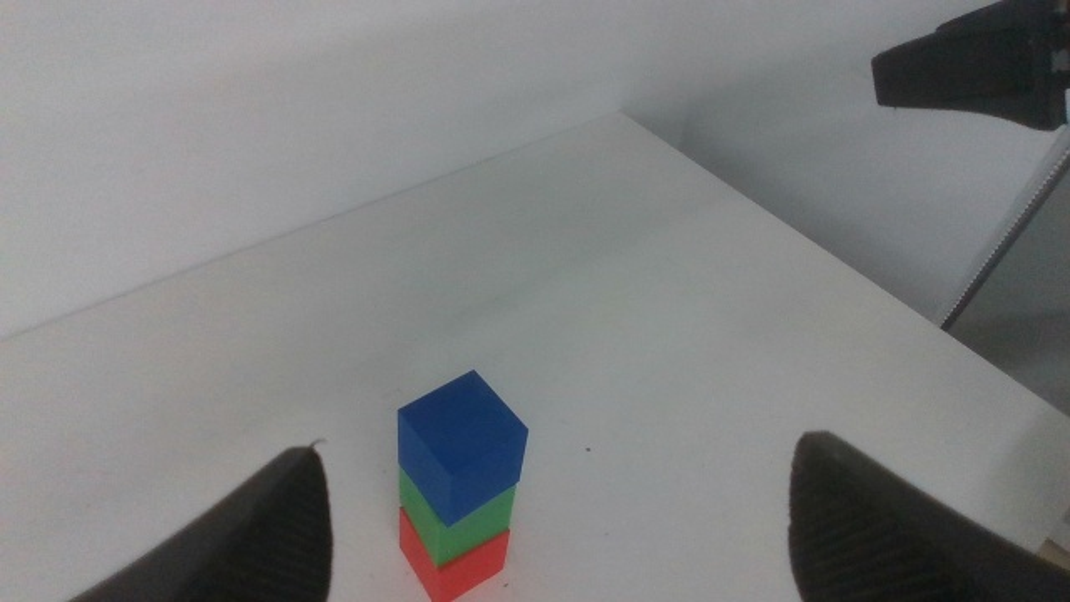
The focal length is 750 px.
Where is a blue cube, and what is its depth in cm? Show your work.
Position in the image: (462, 433)
Edges: (428, 392), (495, 495)
Apparent size = √((495 - 428)² + (495 - 392)²) = 123 px
True size ≈ 6.7 cm
Distance = focal length · true size / apparent size = 750 · 6.7 / 123 = 40.9 cm
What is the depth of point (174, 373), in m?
0.587
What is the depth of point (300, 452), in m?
0.112
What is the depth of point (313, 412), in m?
0.574
